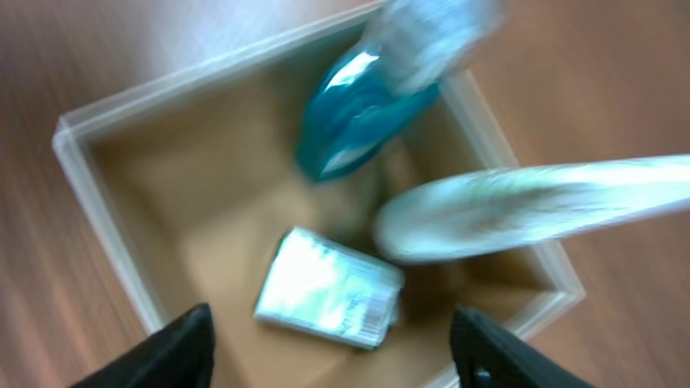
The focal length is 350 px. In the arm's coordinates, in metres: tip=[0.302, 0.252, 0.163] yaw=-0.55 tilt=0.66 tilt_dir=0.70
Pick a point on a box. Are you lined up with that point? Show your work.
Box: at (195, 193)
Spot straight below the gripper: (289, 286)
Offset right in the picture ≈ -0.069 m
Offset up in the picture ≈ 0.065 m
Picture right, in the arm's axes = (cos(yaw), sin(yaw)) = (cos(-0.55), sin(-0.55)) = (0.853, -0.523)
Picture up, in the arm's axes = (-sin(yaw), cos(yaw)) = (0.523, 0.853)
Move = offset right * picture right + offset up * picture up = -0.069 * (0.853, -0.523) + 0.065 * (0.523, 0.853) = (-0.025, 0.092) m
Goal = tip + move = (0.302, 0.252) + (-0.025, 0.092) = (0.277, 0.344) m
Distance to move = sqrt((-0.025)^2 + 0.092^2) = 0.095 m
Lined up (within 0.02 m)? 0.095 >= 0.02, so no
